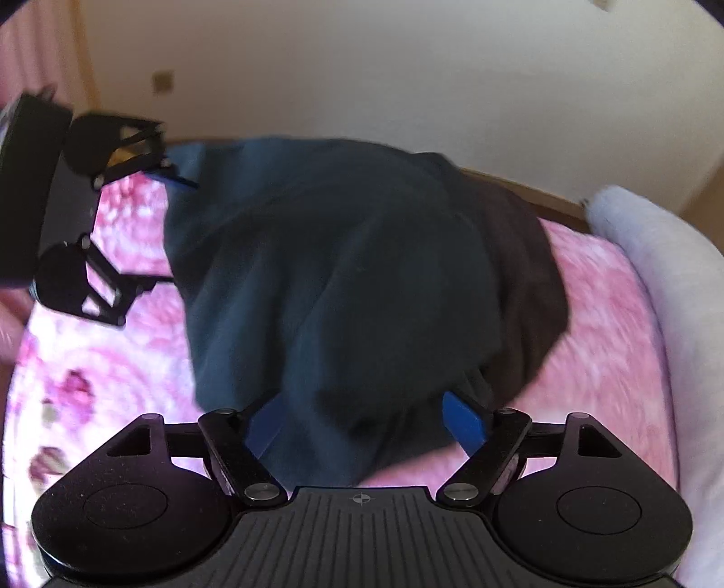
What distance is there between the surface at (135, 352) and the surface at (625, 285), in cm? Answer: 63.3
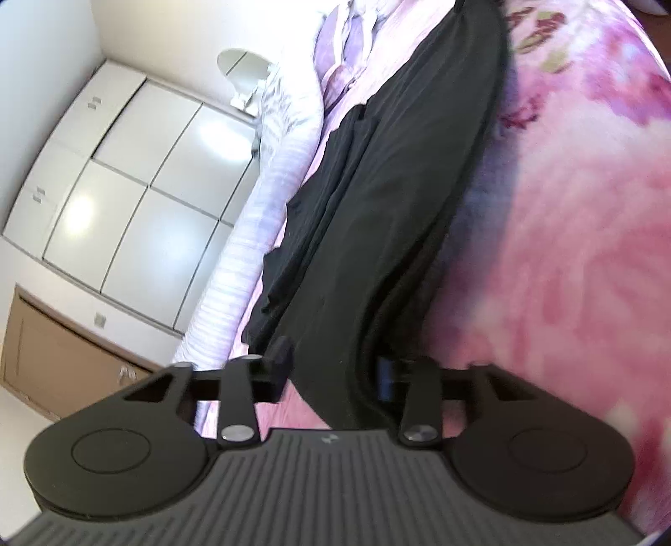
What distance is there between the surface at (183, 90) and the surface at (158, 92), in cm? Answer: 22.2
